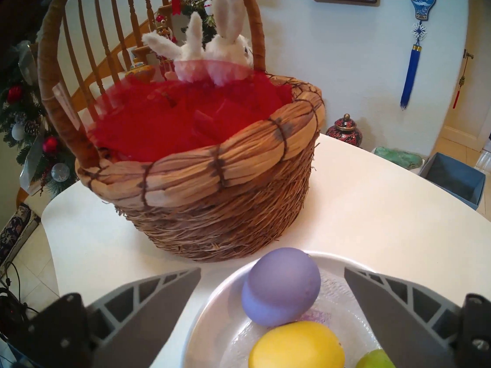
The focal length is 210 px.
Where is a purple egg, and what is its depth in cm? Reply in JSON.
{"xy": [281, 286], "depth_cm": 11.2}
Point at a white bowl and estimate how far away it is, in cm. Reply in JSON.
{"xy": [208, 316], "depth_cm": 12.2}
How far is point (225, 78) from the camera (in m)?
0.228
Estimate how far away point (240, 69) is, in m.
0.222
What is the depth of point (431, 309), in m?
0.063
